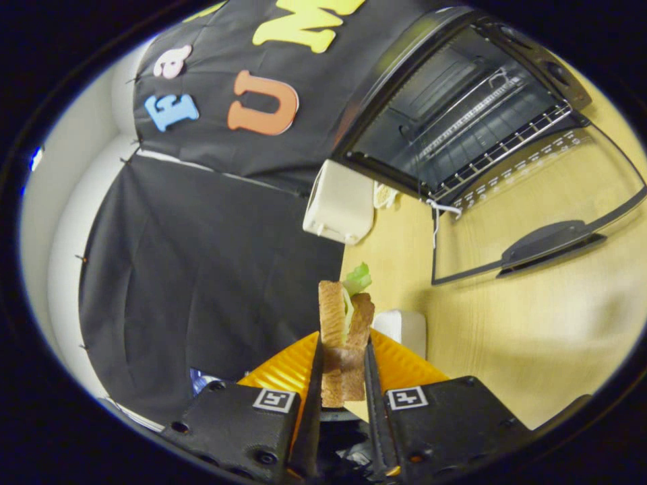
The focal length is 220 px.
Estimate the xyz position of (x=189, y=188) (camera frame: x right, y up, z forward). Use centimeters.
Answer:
(-64.9, 29.9, 89.3)

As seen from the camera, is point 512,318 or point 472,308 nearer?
point 512,318

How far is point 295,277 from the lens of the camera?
946 millimetres

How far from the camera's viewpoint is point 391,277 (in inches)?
15.28

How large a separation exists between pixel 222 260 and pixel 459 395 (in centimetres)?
99.0

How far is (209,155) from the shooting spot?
87.0cm

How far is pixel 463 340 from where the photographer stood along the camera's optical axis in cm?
19.4

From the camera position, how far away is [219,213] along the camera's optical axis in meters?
0.91

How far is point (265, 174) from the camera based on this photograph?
3.002 feet

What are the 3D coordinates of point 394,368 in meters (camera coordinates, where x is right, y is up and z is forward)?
(0.034, -0.072, 0.088)

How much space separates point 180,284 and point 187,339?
0.31m

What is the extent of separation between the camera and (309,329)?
0.93 metres

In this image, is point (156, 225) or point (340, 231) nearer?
point (340, 231)

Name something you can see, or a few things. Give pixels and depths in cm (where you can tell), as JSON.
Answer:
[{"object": "white boxy appliance", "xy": [340, 202], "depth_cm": 46.1}, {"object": "wire rack", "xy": [500, 145]}, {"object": "small white block", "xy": [402, 327], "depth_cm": 23.6}, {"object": "yellow ribbed plate", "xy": [402, 367], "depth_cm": 8.7}, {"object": "black toaster oven", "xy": [446, 114]}, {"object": "wooden table", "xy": [547, 337]}]

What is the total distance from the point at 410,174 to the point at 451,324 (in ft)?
0.73

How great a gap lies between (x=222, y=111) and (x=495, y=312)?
102.0 centimetres

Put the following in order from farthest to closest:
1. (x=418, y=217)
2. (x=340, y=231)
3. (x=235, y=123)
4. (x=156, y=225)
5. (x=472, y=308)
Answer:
1. (x=156, y=225)
2. (x=235, y=123)
3. (x=340, y=231)
4. (x=418, y=217)
5. (x=472, y=308)

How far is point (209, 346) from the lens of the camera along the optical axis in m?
0.84
